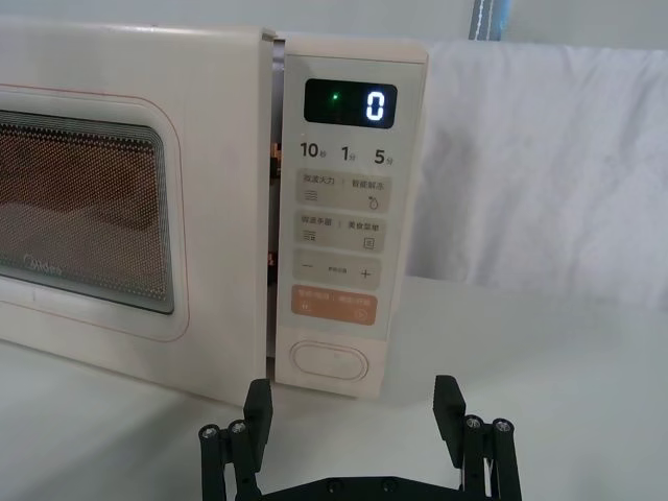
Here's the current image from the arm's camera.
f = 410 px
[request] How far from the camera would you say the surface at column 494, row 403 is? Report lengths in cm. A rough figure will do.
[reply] roughly 33 cm
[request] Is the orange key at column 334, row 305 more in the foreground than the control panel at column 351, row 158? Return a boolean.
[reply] false
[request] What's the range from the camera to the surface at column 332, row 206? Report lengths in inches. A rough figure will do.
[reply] roughly 10 in
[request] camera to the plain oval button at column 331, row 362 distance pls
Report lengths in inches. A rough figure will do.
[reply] roughly 12 in
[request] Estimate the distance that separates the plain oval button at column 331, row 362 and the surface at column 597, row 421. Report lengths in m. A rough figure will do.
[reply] roughly 0.22 m
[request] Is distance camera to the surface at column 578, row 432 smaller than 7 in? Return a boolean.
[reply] false
